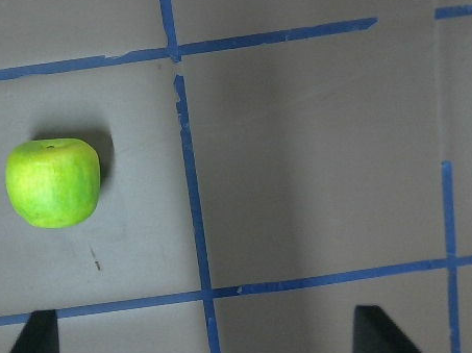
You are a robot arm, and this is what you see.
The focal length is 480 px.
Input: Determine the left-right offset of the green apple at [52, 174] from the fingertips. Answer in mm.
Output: 103 to the left
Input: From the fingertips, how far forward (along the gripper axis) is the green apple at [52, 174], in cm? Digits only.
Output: 22.1
